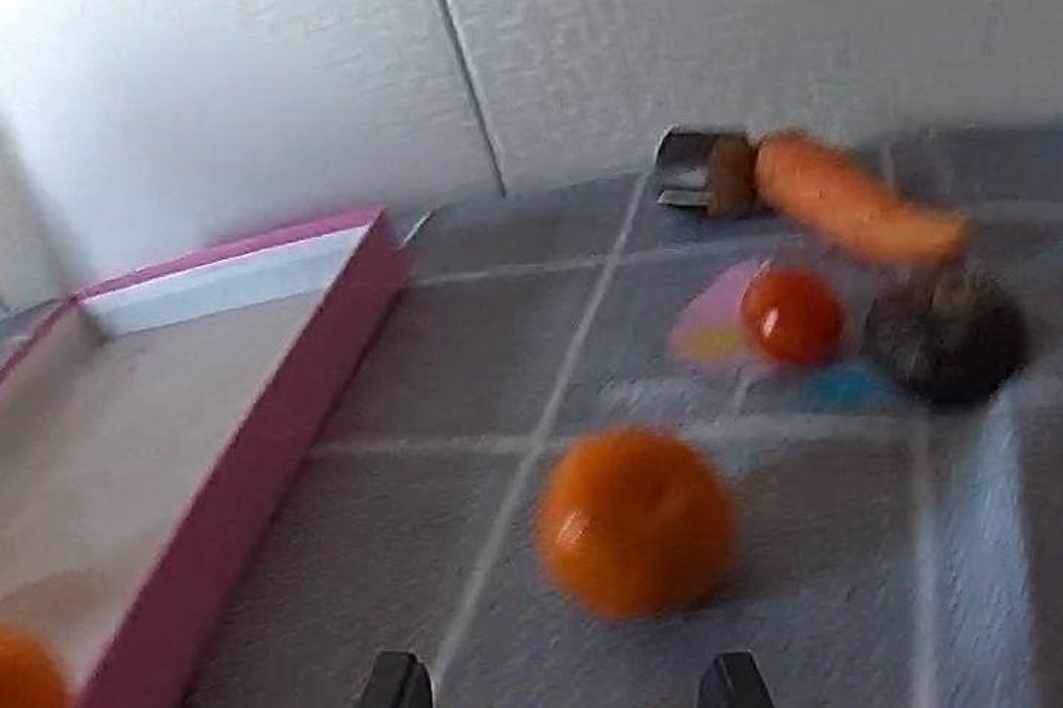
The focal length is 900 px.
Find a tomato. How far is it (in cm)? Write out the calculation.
Pixel: (789, 308)
Opposite edges: (742, 317), (843, 317)
Span in the image = 843 - 742 = 101 px
Actual span ≈ 2.8 cm
Distance = focal length · actual span / span in the image = 900 · 2.8 / 101 = 25.0 cm
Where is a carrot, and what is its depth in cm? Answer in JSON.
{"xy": [805, 176], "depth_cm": 29.1}
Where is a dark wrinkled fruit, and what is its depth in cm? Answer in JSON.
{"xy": [944, 334], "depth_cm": 20.7}
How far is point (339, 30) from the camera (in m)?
0.38
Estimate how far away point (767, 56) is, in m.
0.35
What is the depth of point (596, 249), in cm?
33.7
